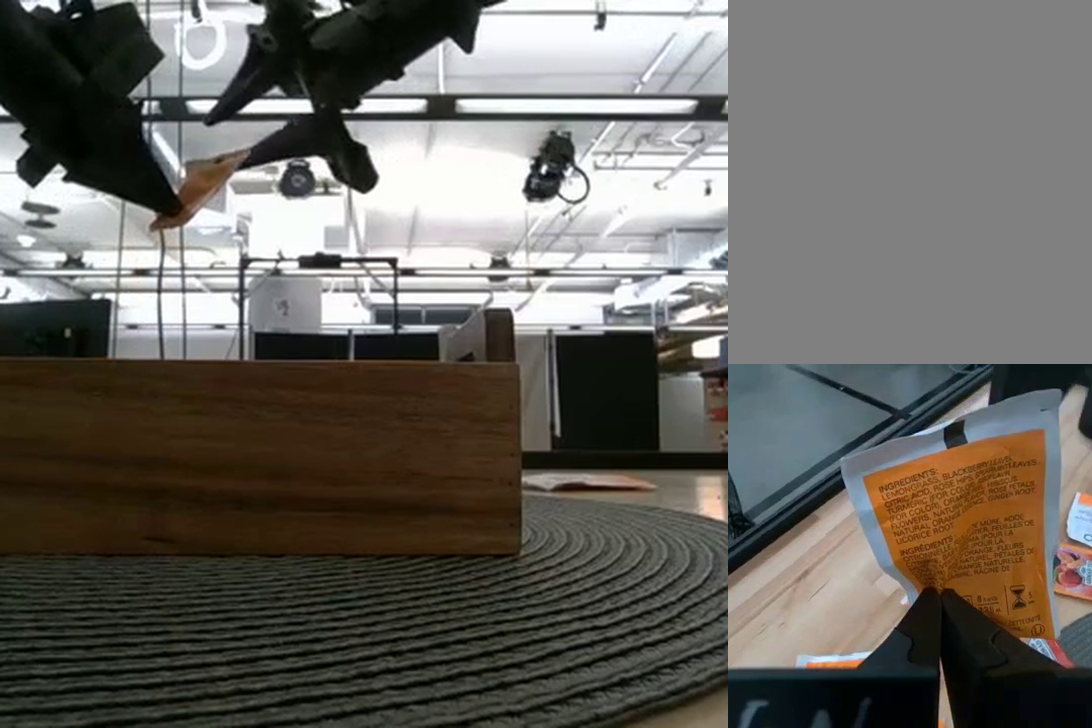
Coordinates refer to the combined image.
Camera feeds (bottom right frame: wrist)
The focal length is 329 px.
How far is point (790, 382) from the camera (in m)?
2.428
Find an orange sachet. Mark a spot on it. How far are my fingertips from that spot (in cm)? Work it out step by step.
Where the fingertips would meet: at (939, 606), depth ≈ 11.0 cm
Orange sachet: at (972, 516), depth ≈ 10.3 cm
Ahead = object depth - fingertip depth = 10.3 - 11.0 = -0.7 cm
Right of the fingertips ≈ 1.0 cm
Down from the fingertips ≈ -2.9 cm
Total distance = sqrt(ahead^2 + right^2 + down^2) = sqrt((-0.7)^2 + 1.0^2 + (-2.9)^2) = 3.1 cm
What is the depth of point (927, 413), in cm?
50.9
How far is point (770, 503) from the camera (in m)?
1.649
